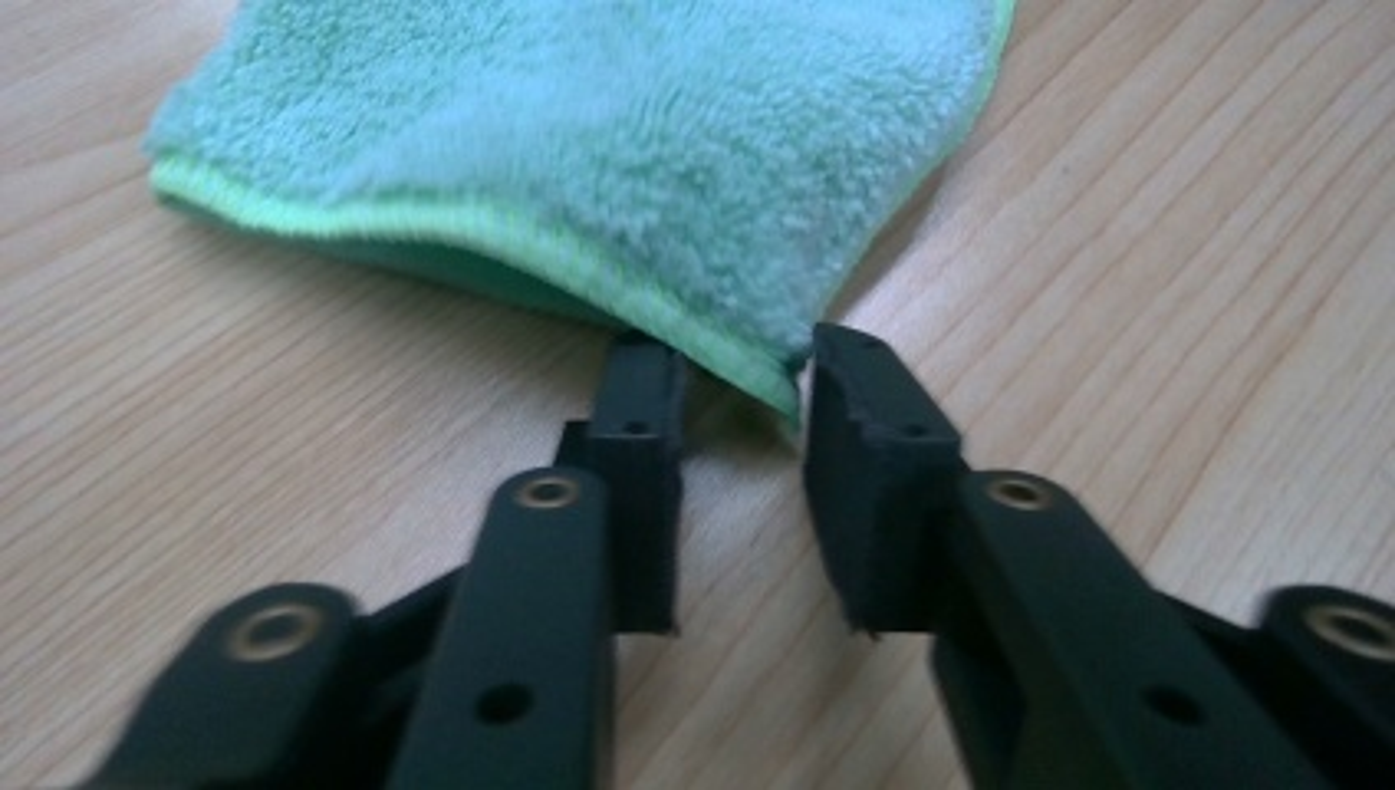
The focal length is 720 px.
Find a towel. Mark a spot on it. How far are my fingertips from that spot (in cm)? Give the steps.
Where the fingertips would meet: pixel (729, 364), depth: about 10.8 cm
Towel: pixel (636, 162), depth: about 9.5 cm
Forward = object depth - fingertip depth = 9.5 - 10.8 = -1.3 cm
Right of the fingertips: about -1.3 cm
Down from the fingertips: about -2.6 cm
Total distance = sqrt(forward^2 + right^2 + down^2) = sqrt((-1.3)^2 + (-1.3)^2 + (-2.6)^2) = 3.2 cm
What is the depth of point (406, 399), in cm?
11.4
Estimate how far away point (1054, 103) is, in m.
0.142
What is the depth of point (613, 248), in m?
0.094
